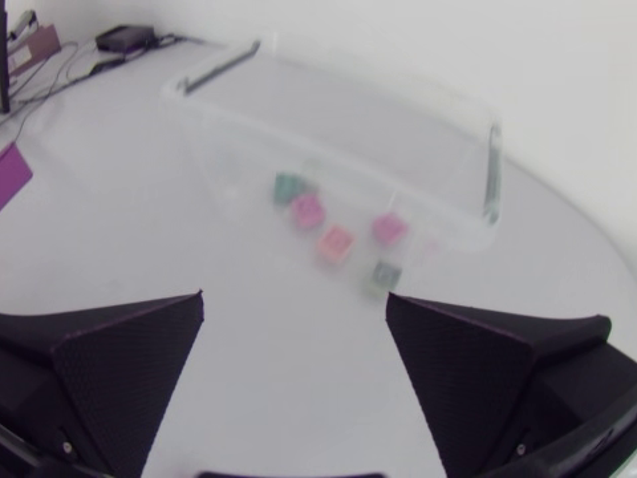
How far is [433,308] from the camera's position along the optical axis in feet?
0.250

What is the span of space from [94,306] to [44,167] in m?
0.341

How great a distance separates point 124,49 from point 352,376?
0.973 meters

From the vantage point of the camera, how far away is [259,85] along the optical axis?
1.077 ft

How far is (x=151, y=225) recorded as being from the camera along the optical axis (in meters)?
0.341

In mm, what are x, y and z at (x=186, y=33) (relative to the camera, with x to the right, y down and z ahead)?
(-377, -596, 668)

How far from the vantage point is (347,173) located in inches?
6.95

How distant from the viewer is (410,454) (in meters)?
0.231

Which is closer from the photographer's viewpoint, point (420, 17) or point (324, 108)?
point (324, 108)

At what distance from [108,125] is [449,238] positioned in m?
0.596

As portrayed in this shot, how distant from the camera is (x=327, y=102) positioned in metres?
0.338

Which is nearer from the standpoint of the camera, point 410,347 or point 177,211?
point 410,347

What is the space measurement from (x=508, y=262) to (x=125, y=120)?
0.694m

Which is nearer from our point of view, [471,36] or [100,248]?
[100,248]

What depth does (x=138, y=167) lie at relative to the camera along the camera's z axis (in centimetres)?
39.2

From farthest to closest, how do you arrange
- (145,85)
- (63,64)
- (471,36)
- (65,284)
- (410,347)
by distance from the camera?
1. (63,64)
2. (145,85)
3. (471,36)
4. (65,284)
5. (410,347)

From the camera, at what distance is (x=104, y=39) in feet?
2.040

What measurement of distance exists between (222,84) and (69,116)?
0.504m

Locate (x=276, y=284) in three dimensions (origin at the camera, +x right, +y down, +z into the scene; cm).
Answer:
(-4.4, 4.9, 31.9)

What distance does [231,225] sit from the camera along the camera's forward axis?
0.354 meters

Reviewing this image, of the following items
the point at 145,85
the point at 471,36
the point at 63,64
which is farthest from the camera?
the point at 63,64

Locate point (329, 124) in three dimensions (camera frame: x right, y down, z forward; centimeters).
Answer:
(1.5, -14.3, 35.8)

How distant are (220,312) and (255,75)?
0.272m
